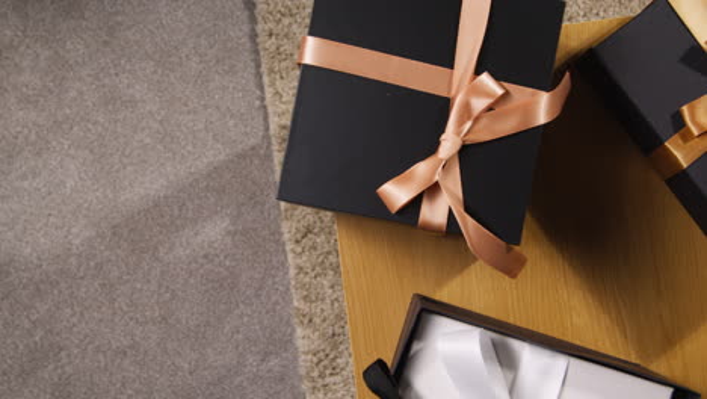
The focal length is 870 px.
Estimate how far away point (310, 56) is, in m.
0.779
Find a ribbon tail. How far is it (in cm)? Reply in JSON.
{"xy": [476, 230], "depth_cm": 77.6}
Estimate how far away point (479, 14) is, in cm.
78.5
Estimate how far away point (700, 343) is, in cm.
92.0
